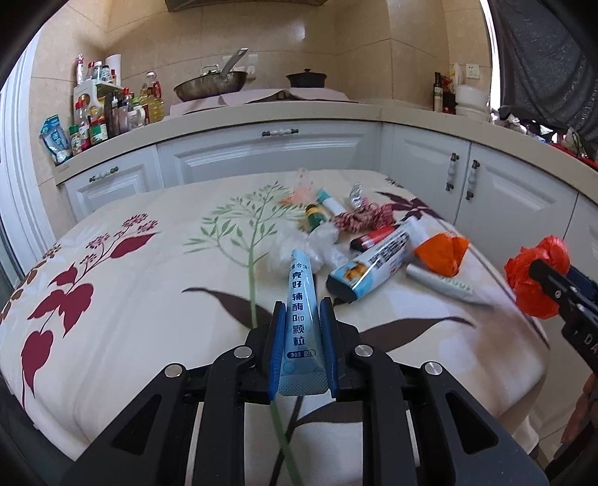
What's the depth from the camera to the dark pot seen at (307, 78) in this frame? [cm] 79.2cm
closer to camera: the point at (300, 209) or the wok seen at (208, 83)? the point at (300, 209)
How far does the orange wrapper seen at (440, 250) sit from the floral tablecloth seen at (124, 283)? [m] 0.313m
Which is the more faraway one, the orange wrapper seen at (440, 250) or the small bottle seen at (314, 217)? the small bottle
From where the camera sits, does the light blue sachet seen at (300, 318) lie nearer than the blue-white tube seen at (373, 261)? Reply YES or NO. YES
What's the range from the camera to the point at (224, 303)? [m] 0.174m
